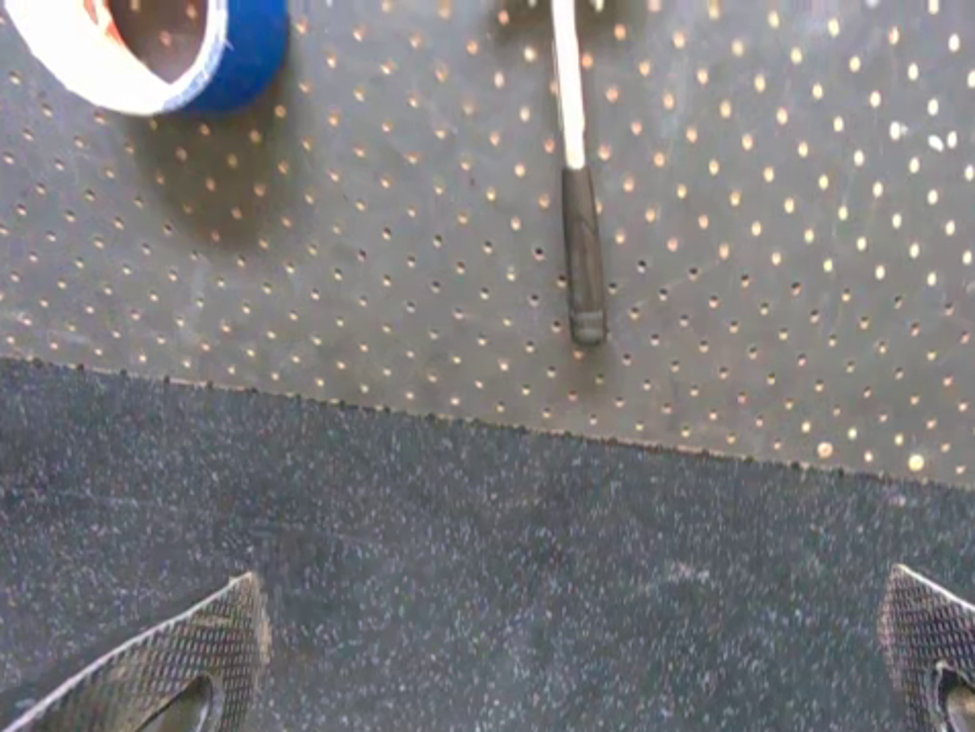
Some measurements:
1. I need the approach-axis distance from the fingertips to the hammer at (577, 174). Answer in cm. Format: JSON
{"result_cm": 24.6}
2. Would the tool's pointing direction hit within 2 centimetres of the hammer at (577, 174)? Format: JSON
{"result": true}
